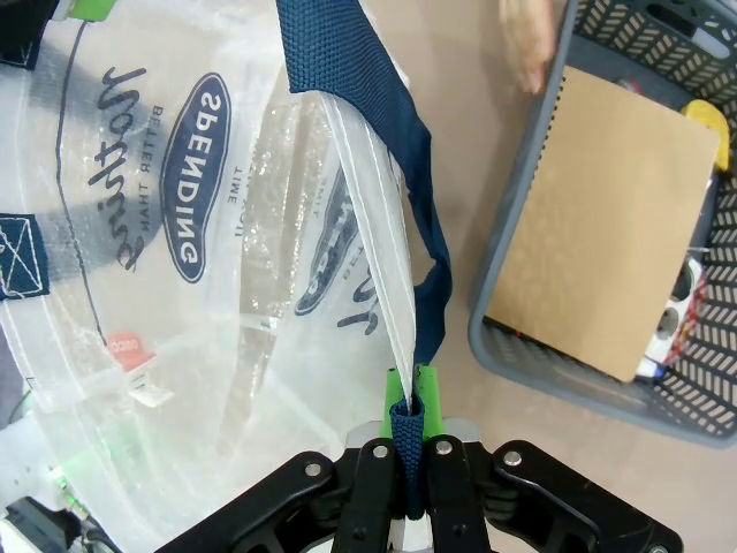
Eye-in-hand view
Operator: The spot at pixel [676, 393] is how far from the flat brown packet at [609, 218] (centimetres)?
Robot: 16.4
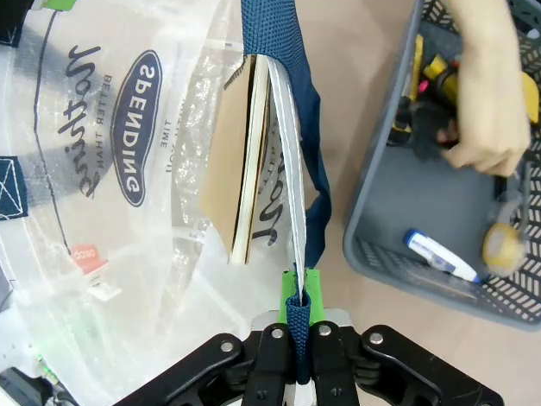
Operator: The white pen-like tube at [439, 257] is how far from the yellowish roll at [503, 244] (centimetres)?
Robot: 8.4
